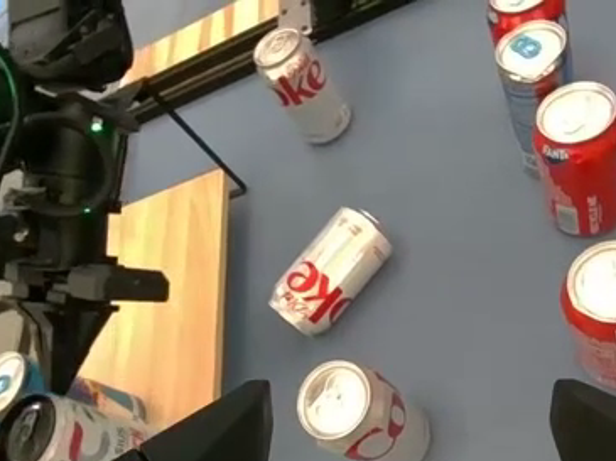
Q1. Should a planner that only sees the right half of the picture be able to grasp the slim aluminium can at pixel column 58, row 439?
A1. No

Q2. Measuring in pixels up from the bottom edge of the photo, is the toppled Diet Coke can at pixel column 335, row 267 at a lesser height than the slim aluminium can at pixel column 58, row 439?
A2. No

Q3. If the photo is rotated 90 degrees clockwise, which ends up farther left: the slim aluminium can at pixel column 58, row 439 or the toppled Diet Coke can at pixel column 335, row 267?
A3. The slim aluminium can

